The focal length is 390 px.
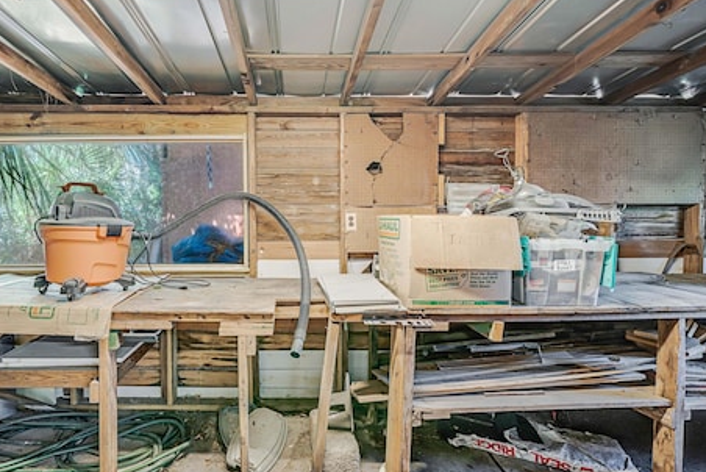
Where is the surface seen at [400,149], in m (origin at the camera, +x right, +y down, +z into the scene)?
(0.32, -0.65, 2.95)

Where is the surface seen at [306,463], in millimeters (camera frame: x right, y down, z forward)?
(-281, 1259, 2247)

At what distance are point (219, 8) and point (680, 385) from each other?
2.79 meters

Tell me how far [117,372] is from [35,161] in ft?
6.15

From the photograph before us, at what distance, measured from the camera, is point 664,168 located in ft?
10.6

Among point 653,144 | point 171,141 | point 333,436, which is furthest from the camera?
point 653,144

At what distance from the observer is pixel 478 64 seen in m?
2.22

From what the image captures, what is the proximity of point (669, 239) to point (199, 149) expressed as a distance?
3.62m

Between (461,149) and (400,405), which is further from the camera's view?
(461,149)

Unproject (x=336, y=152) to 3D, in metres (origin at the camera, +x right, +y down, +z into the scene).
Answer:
(-0.15, -0.63, 2.90)

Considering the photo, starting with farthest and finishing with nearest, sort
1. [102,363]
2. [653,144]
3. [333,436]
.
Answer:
[653,144] > [333,436] > [102,363]

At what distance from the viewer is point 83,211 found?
74.6 inches

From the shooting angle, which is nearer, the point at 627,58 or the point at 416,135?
the point at 627,58

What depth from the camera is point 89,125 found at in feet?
8.41

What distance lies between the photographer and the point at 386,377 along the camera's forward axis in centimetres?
237

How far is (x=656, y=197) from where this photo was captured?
324 cm

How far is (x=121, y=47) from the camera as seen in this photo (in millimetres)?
1811

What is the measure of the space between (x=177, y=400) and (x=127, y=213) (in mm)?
1426

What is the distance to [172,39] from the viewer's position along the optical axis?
6.24 ft

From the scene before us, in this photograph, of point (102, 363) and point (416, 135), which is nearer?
point (102, 363)

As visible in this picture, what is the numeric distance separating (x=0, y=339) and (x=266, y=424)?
1.70m

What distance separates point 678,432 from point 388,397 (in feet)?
4.51

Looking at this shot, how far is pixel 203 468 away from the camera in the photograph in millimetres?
2145
